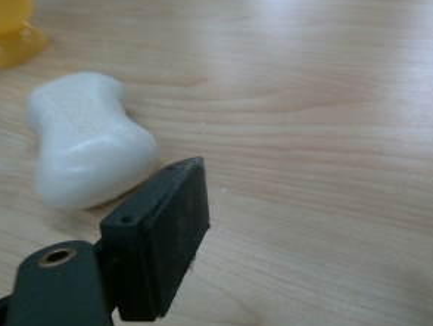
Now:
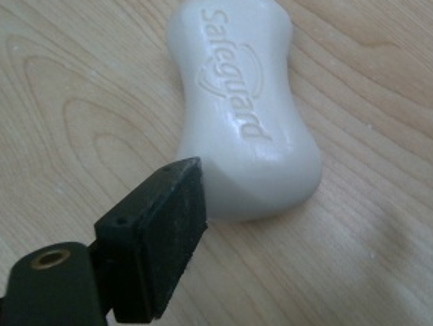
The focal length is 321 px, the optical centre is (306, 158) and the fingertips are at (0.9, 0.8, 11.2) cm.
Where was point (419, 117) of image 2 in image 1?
[237, 105]
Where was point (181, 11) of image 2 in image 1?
[29, 94]
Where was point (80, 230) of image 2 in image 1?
out of view
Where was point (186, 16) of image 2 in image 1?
[32, 96]
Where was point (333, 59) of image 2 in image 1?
[168, 100]
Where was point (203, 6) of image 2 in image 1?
[46, 87]
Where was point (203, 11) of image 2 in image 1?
[46, 90]
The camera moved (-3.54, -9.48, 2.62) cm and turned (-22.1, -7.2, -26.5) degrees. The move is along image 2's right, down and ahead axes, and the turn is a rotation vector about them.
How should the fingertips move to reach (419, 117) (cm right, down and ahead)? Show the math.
Match in image 1: (237, 105)
Lens distortion: small
With the camera's turn undone = (237, 105) rotated by (22.1, 7.2, 26.5) degrees = (336, -53)
Parallax in y = -53 − 117 = -170 px
Pixels from centre = -53 − 158 = -211 px
Depth = (focal length × move down − pixels from centre × move ahead) ÷ parallax = (321 × (-9.48) − (-211) × 2.62) ÷ (-170) = (-3043.08 − (-552.82)) ÷ (-170) = -2490.26 ÷ (-170) = 14.6 cm
Right of the camera = (x − centre x) × depth ÷ focal length = (419 − 306) × 14.6 ÷ 321 = 5.1 cm
Down from the camera = (y − centre y) × depth ÷ focal length = (117 − 158) × 14.6 ÷ 321 = -1.9 cm
Offset = (right, down, depth) − fingertips = (5.1, -1.9, 14.6) − (0.9, 0.8, 11.2) = (4.2, -2.7, 3.4) cm
Between the fingers? no
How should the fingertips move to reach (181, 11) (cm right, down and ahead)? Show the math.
Match in image 1: (29, 94)
Lens distortion: small
With the camera's turn undone = (29, 94) rotated by (22.1, 7.2, 26.5) degrees = (129, -172)
Parallax in y = -172 − 11 = -183 px
Pixels from centre = -172 − 158 = -330 px
Depth = (focal length × move down − pixels from centre × move ahead) ÷ parallax = (321 × (-9.48) − (-330) × 2.62) ÷ (-183) = (-3043.08 − (-864.6)) ÷ (-183) = -2178.48 ÷ (-183) = 11.9 cm
Right of the camera = (x − centre x) × depth ÷ focal length = (181 − 306) × 11.9 ÷ 321 = -4.6 cm
Down from the camera = (y − centre y) × depth ÷ focal length = (11 − 158) × 11.9 ÷ 321 = -5.4 cm
Offset = (right, down, depth) − fingertips = (-4.6, -5.4, 11.9) − (0.9, 0.8, 11.2) = (-5.5, -6.2, 0.7) cm
Between the fingers? no
